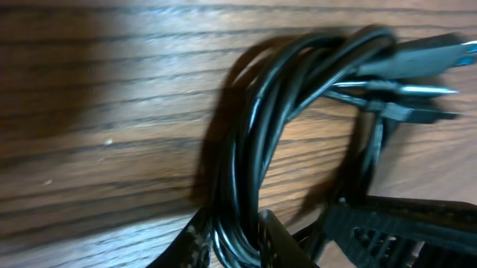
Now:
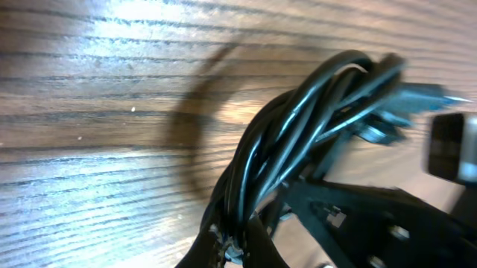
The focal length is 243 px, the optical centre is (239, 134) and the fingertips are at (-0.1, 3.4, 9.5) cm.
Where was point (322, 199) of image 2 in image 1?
[372, 227]
